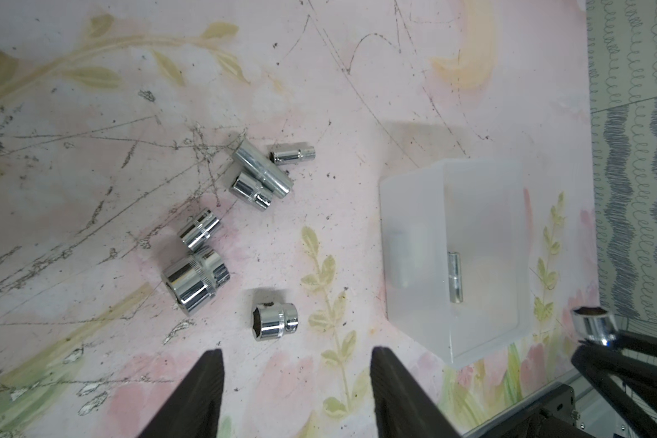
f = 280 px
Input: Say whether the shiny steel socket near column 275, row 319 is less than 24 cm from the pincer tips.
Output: yep
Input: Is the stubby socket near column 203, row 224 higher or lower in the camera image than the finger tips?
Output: higher
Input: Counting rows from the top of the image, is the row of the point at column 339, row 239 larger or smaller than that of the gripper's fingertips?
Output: smaller
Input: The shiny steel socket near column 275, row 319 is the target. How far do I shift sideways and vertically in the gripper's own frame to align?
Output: 1.4 cm to the left, 6.7 cm down
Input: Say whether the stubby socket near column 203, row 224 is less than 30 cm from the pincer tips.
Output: yep
